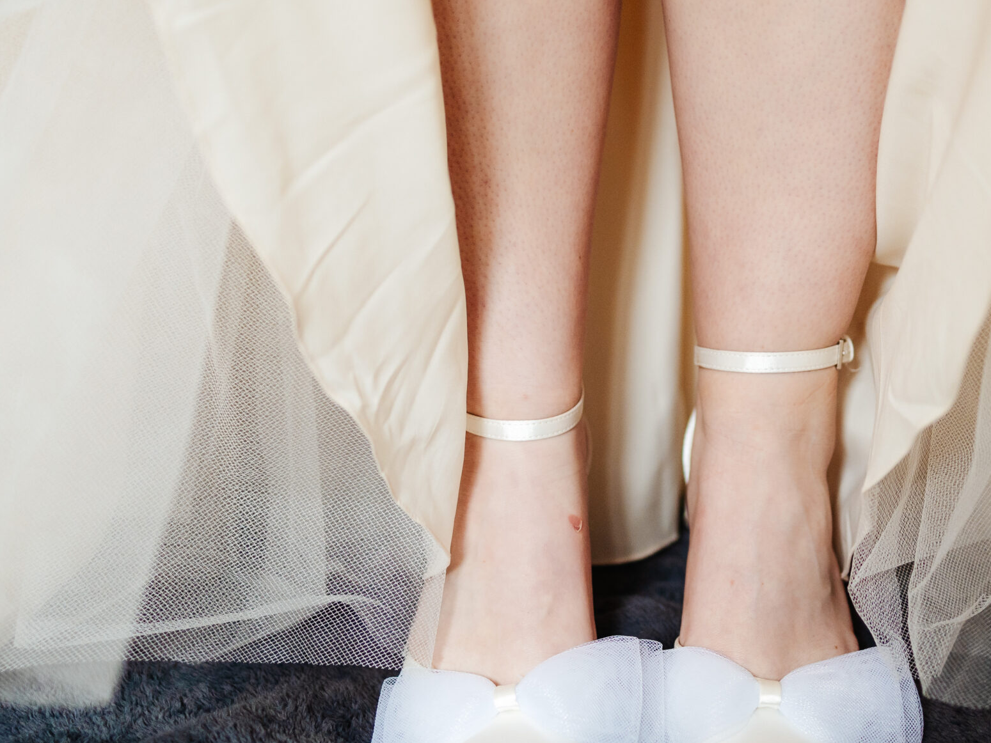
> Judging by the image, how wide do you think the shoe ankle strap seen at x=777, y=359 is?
1 cm
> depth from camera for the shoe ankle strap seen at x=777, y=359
52 cm
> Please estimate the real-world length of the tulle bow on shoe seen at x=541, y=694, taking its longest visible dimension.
12 cm
